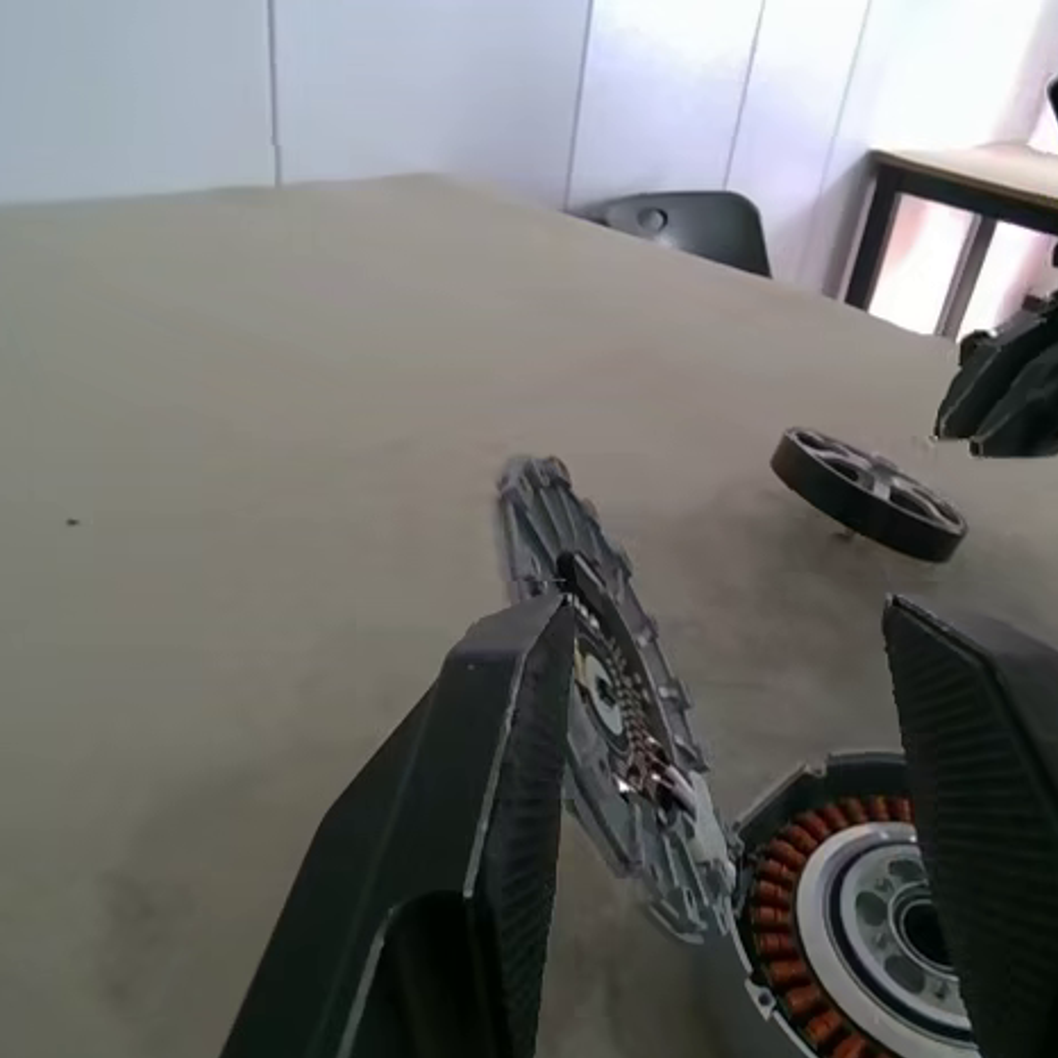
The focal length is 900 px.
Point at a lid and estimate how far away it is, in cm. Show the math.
Pixel: (634, 782)
Edges: (547, 459), (678, 937)
Span in the image = √((678 - 547)² + (937 - 459)²) = 496 px
True span ≈ 8.4 cm
Distance = focal length × true span / span in the image = 900 × 8.4 / 496 = 15.2 cm
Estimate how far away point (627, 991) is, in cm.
16.9
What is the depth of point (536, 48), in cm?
88.5
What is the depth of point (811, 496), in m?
0.315
